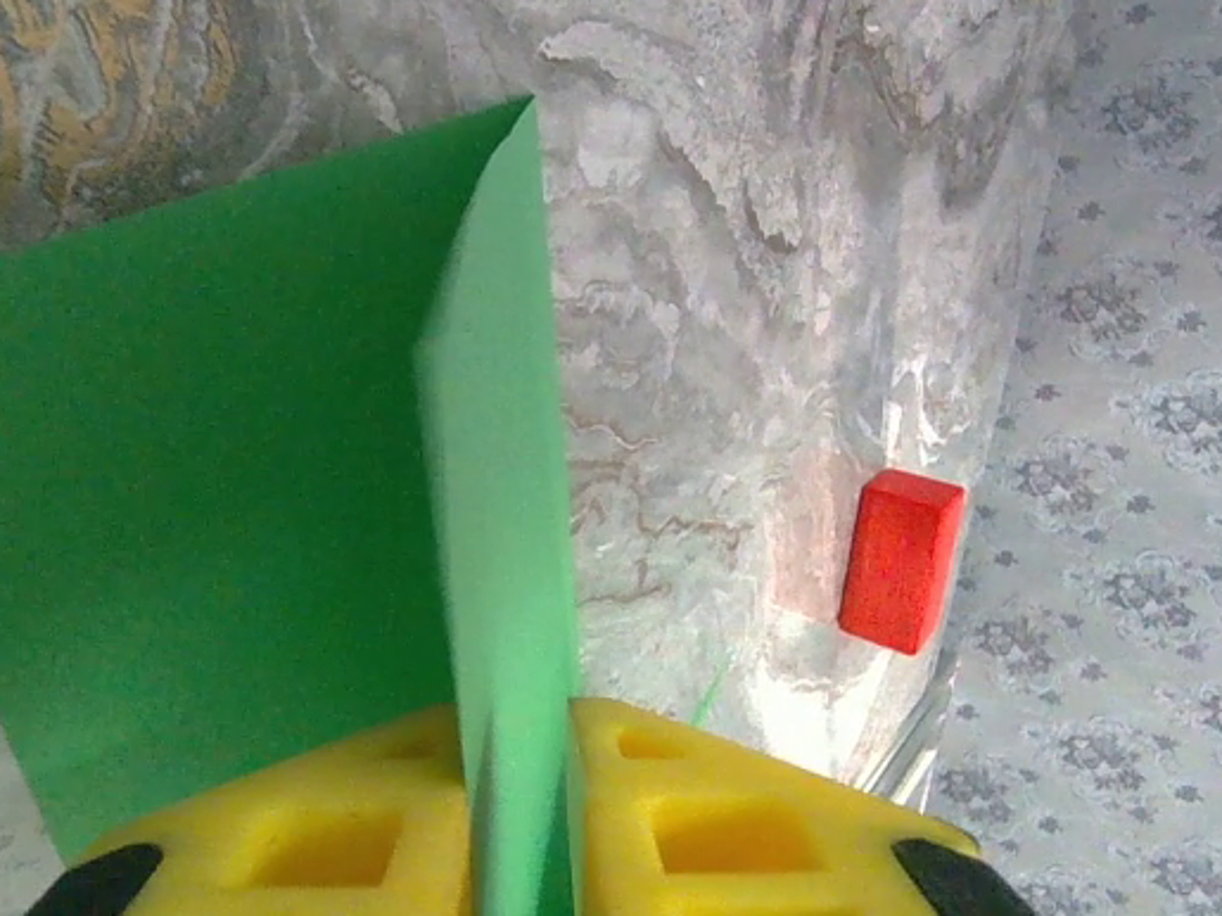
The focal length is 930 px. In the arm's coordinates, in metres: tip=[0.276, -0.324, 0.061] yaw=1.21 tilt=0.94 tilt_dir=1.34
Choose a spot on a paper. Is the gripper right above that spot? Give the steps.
Paper: pixel (148, 428)
Spot straight below the gripper: (274, 623)
Offset right in the image ≈ -0.012 m
Offset up in the image ≈ 0.029 m
Image right, in the arm's axes = (cos(yaw), sin(yaw)) = (cos(1.21), sin(1.21)) = (0.353, 0.936)
Image up, in the arm's axes = (-sin(yaw), cos(yaw)) = (-0.936, 0.353)
Move = offset right × image right + offset up × image up = -0.012 × (0.353, 0.936) + 0.029 × (-0.936, 0.353) = (-0.031, -0.001) m
Goal = tip + move = (0.276, -0.324) + (-0.031, -0.001) = (0.245, -0.325) m
Distance to move = √((-0.031)² + (-0.001)²) = 0.031 m
Lined up (within 0.02 m)? 0.031 ≥ 0.02, so no
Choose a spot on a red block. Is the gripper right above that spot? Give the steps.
Red block: pixel (907, 516)
Spot straight below the gripper: (274, 623)
Offset right in the image ≈ 0.265 m
Offset up in the image ≈ -0.088 m, ignoring height (the point only appears above the landing spot because of the viewpoint)
Image right, in the arm's axes = (cos(yaw), sin(yaw)) = (cos(1.21), sin(1.21)) = (0.353, 0.936)
Image up, in the arm's axes = (-sin(yaw), cos(yaw)) = (-0.936, 0.353)
Move = offset right × image right + offset up × image up = 0.265 × (0.353, 0.936) + (-0.088) × (-0.936, 0.353) = (0.176, 0.217) m
Goal = tip + move = (0.276, -0.324) + (0.176, 0.217) = (0.452, -0.107) m
Distance to move = √(0.176² + 0.217²) = 0.279 m
Lined up (within 0.02 m)? 0.279 ≥ 0.02, so no
